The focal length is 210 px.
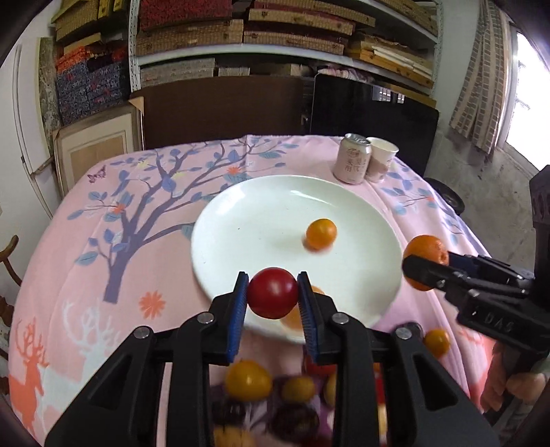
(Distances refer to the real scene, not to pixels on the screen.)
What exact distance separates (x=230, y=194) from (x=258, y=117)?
0.86 metres

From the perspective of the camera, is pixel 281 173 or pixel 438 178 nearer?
pixel 281 173

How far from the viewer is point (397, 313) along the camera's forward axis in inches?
8.04

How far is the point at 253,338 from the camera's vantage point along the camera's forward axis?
18.2cm

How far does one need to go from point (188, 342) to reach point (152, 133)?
112.5 centimetres

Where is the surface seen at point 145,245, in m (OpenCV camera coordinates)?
(-0.170, 0.026, 0.249)

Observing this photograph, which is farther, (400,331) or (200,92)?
(200,92)

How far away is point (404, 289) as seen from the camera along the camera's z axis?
0.23 meters

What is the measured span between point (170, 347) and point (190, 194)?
0.31 meters

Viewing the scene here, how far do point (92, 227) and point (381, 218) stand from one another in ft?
1.50

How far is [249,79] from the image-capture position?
850 millimetres

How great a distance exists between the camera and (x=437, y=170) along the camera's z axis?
1204 millimetres

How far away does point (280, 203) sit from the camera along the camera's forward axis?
0.32m

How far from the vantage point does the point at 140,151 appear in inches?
18.01

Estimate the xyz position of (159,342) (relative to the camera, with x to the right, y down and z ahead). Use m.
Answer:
(-0.043, 0.044, 0.063)

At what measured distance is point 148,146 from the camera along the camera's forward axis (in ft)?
2.98

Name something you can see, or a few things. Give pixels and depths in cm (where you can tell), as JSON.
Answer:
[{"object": "red tomato", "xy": [273, 293], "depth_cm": 10.4}, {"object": "white plate", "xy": [240, 220], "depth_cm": 28.7}, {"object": "pink tablecloth", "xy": [79, 275]}]
